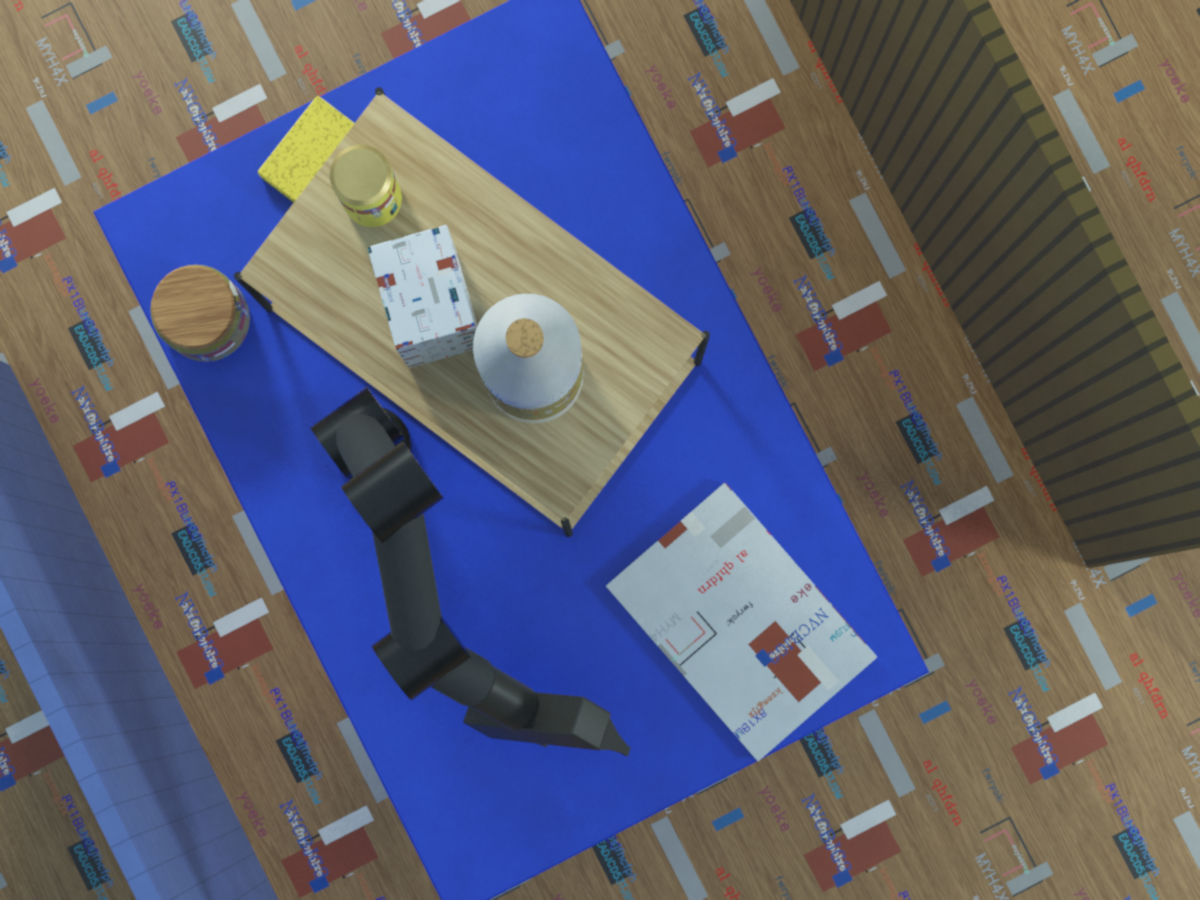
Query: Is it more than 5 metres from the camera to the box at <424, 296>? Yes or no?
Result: No.
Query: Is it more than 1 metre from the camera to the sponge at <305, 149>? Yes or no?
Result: Yes.
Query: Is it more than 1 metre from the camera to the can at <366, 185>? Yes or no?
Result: Yes.
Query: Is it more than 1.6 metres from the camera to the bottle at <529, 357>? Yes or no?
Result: Yes.
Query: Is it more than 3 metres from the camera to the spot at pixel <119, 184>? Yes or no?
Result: Yes.
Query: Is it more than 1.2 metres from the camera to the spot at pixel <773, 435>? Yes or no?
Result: Yes.
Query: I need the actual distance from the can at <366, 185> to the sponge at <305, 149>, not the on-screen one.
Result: 0.38 metres.
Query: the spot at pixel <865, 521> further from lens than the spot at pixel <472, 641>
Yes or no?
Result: Yes.
